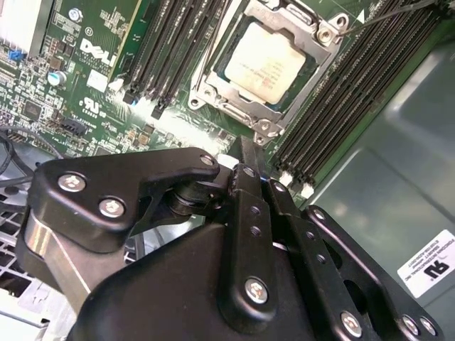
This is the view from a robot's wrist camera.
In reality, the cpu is 4 centimeters wide.
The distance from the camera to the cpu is 18 centimeters.
